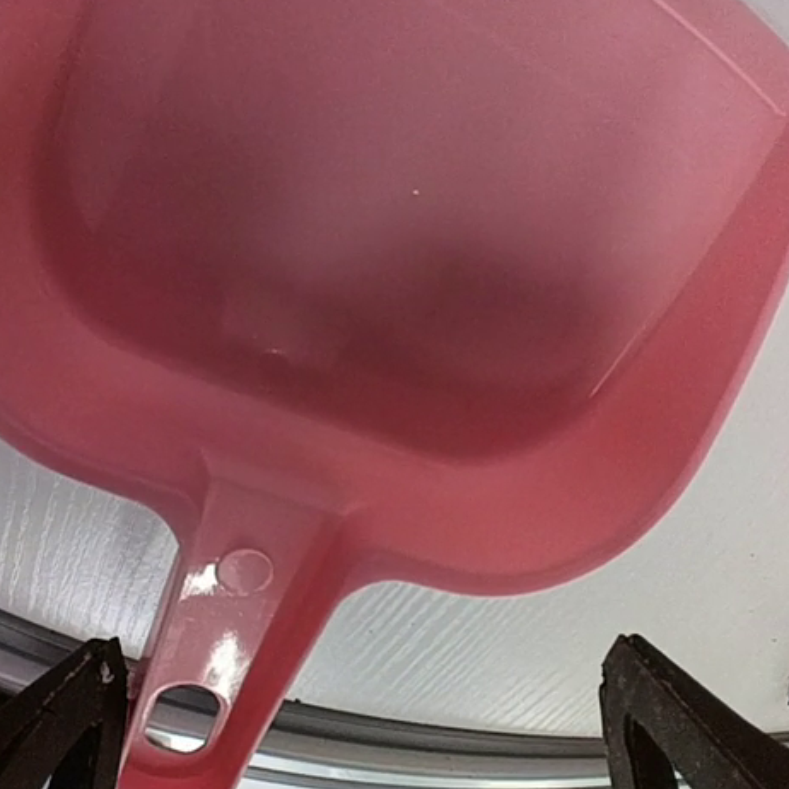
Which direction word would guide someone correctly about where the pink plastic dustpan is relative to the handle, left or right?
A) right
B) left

A) right

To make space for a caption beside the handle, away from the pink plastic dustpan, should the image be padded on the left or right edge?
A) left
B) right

A) left

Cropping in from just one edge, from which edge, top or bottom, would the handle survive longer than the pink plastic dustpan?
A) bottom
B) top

B) top

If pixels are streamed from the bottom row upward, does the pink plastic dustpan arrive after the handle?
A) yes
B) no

A) yes

